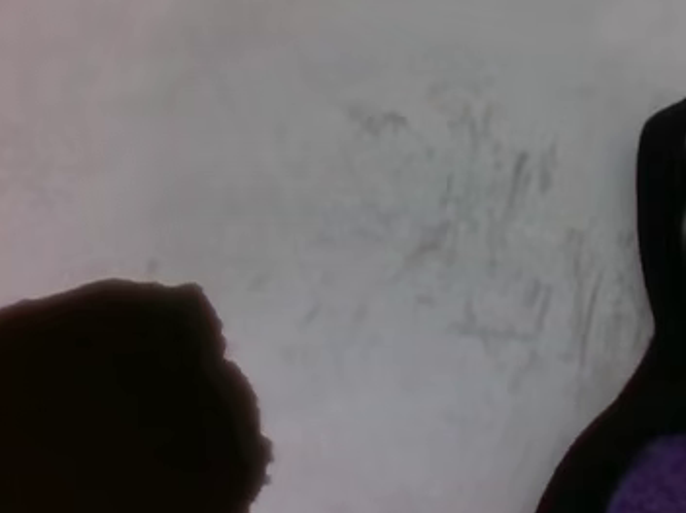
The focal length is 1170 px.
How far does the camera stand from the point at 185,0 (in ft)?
0.79

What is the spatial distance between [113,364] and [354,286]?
45mm

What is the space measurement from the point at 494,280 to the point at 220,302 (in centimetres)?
5.1

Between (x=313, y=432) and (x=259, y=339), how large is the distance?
0.78 inches

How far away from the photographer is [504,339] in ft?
0.70

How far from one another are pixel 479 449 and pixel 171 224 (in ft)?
0.23

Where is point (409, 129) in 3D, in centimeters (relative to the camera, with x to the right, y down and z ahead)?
(1.3, -2.5, 22.9)

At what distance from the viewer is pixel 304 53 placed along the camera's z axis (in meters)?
0.23

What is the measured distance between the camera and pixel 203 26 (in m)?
0.24

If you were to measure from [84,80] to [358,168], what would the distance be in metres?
0.06

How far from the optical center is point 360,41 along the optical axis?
23.5cm

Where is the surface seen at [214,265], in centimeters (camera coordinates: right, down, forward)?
(-2.4, 0.2, 22.1)

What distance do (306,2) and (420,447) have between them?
0.09 meters

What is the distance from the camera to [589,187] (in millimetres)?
223

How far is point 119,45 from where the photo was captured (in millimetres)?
237

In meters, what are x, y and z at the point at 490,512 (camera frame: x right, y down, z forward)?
(0.026, 0.044, 0.204)

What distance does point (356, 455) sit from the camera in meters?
0.21

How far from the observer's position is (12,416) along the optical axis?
0.701ft
